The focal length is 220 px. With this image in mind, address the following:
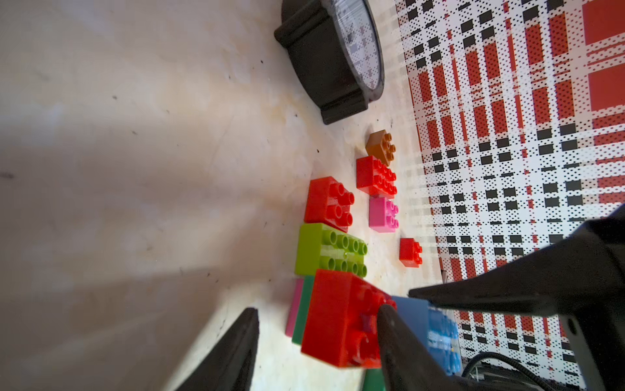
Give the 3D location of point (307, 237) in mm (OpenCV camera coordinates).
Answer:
(-5, 28, 149)

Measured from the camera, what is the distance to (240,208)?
0.387ft

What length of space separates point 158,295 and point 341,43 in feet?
0.552

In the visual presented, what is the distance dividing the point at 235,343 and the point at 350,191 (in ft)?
0.555

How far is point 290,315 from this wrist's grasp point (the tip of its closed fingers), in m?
0.051

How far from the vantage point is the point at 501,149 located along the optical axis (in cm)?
51.3

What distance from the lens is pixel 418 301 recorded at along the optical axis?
0.116 m

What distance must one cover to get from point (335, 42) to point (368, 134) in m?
0.141

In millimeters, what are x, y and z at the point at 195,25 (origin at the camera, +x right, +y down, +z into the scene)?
(-59, -78, 109)

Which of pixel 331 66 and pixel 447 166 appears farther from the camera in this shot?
pixel 447 166

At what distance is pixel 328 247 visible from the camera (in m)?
0.148

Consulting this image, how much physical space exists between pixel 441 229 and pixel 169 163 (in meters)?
0.684

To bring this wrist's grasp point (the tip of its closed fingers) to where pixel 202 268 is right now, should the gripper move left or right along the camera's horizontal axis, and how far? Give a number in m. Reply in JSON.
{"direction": "left", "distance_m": 0.051}

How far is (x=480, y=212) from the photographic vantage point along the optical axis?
56.4 cm

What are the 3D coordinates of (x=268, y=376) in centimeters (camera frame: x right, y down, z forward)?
(-2.6, 9.4, 12.1)

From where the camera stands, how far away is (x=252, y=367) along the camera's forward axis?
90mm

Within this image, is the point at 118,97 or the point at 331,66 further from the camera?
the point at 331,66

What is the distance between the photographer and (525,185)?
1.654 feet

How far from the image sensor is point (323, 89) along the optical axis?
0.175 meters

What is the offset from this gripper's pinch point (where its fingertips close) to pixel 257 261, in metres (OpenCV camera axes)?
(-0.033, -0.015, 0.028)

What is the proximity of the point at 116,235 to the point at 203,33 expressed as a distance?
0.097 meters

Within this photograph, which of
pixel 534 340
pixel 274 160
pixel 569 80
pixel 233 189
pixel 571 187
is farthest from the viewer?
pixel 534 340

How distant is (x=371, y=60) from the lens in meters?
0.216

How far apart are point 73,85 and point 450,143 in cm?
65.9

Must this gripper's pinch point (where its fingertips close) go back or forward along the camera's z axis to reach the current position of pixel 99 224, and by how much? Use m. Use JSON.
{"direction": "back", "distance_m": 0.021}

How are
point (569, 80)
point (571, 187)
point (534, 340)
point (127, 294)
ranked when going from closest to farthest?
point (127, 294) < point (569, 80) < point (571, 187) < point (534, 340)

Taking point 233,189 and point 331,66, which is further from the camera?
point 331,66
